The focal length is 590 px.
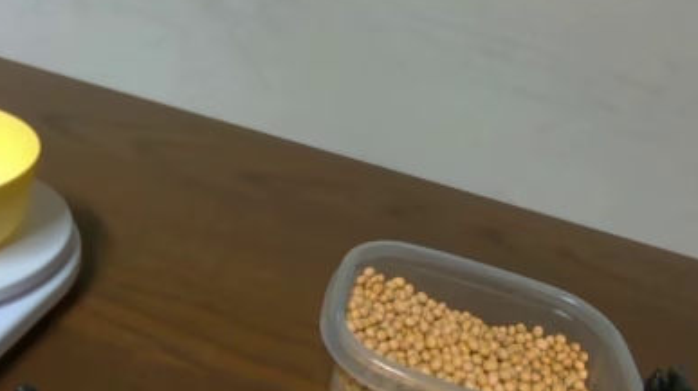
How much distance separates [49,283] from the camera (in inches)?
12.12

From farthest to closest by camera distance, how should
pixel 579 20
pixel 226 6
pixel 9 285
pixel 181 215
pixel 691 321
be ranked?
pixel 226 6, pixel 579 20, pixel 691 321, pixel 181 215, pixel 9 285

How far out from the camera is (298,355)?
13.40 inches

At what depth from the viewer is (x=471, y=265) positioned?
0.341 metres

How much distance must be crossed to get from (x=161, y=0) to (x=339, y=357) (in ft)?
1.471

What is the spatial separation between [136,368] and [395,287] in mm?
148

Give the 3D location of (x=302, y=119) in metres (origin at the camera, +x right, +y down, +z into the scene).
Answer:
(-0.049, -0.077, 0.609)

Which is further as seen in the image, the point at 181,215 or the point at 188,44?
the point at 188,44

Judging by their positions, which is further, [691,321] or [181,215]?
[691,321]

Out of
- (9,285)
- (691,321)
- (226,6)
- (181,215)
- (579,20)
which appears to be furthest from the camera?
(226,6)

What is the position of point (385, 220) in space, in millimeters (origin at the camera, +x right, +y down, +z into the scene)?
(31, 23, 512)

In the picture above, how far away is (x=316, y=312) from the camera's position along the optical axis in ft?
1.246

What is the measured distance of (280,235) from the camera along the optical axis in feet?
1.486

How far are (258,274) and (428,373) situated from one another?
6.52 inches

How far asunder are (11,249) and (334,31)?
1.179ft

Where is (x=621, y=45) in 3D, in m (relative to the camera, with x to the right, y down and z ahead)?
(0.242, -0.133, 0.537)

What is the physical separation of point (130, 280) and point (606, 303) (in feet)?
1.197

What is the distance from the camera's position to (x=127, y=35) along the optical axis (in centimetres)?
59.5

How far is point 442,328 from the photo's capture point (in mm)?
309

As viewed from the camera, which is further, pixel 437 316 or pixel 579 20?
pixel 579 20

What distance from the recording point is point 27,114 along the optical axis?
538 millimetres

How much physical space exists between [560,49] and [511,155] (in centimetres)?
10.9

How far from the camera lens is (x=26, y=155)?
1.037ft
